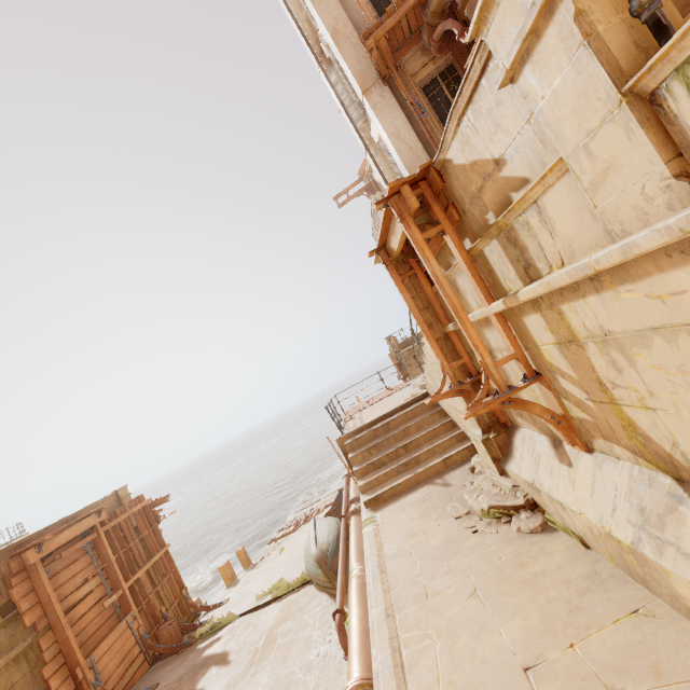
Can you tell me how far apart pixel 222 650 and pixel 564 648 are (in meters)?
9.18

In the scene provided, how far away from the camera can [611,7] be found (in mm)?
1678

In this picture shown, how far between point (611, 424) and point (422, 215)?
10.5ft

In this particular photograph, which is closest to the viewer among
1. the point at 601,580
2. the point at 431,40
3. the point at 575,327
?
the point at 575,327

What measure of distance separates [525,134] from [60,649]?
13.5 meters

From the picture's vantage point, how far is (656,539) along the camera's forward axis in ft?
9.08

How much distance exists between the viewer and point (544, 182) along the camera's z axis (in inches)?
95.6

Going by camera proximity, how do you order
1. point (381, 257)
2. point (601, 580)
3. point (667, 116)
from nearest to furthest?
1. point (667, 116)
2. point (601, 580)
3. point (381, 257)

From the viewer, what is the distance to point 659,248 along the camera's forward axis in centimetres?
193

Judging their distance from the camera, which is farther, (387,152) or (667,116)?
(387,152)

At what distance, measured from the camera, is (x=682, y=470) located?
8.46ft

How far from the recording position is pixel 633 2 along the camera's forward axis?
155 cm

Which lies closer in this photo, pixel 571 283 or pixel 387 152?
pixel 571 283

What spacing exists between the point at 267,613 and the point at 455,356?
9265 mm

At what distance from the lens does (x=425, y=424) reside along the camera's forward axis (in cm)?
934

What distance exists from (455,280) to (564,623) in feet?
12.5

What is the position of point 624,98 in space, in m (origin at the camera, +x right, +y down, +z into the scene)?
(1.36, -1.20, 1.68)

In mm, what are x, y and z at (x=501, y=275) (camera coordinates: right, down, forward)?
(1629, -722, 3582)

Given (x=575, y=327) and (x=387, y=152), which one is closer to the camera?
(x=575, y=327)

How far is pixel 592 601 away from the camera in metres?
3.25

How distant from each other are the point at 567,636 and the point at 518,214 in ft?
12.2

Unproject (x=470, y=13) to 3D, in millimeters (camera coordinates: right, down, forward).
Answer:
(2658, -7016, 7301)

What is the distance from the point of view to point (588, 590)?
3.37 meters
